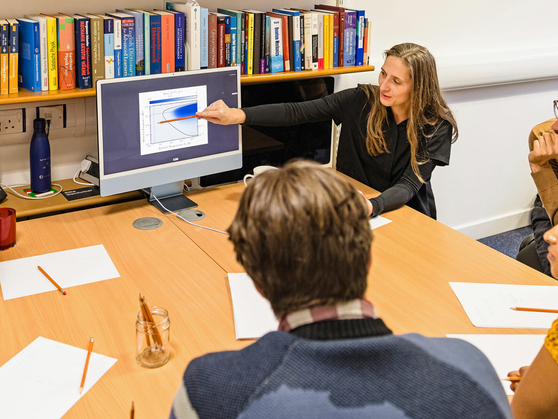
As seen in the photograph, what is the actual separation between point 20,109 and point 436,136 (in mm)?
1549

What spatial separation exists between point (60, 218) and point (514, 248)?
2.65 metres

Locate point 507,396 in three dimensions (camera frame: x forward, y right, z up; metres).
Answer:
(1.28, 0.47, -0.38)

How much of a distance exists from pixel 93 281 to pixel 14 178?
0.87m

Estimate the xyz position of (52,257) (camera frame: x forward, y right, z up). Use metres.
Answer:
(1.79, -0.66, -0.14)

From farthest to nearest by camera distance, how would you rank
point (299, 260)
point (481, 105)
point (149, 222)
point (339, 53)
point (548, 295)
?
point (481, 105) > point (339, 53) > point (149, 222) > point (548, 295) > point (299, 260)

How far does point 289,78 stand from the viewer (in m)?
2.52

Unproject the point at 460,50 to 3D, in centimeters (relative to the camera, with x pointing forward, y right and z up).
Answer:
(327, 95, 83)

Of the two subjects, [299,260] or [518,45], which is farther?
[518,45]

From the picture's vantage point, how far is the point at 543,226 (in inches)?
84.6

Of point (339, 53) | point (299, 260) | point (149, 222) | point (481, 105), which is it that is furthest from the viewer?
point (481, 105)

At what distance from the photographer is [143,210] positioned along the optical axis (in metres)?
2.18

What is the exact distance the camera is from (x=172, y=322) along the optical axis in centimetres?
151

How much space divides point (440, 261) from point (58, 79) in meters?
1.39

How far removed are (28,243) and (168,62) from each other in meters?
0.82

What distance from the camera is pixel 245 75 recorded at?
243 cm

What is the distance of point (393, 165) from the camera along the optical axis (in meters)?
2.49

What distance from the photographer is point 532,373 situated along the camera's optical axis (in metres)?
1.14

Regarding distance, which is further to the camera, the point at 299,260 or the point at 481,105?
the point at 481,105

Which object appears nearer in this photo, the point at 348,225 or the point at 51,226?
the point at 348,225

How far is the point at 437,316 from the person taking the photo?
5.19 feet

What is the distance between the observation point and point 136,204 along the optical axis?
7.31ft

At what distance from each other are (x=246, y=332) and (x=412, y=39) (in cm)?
212
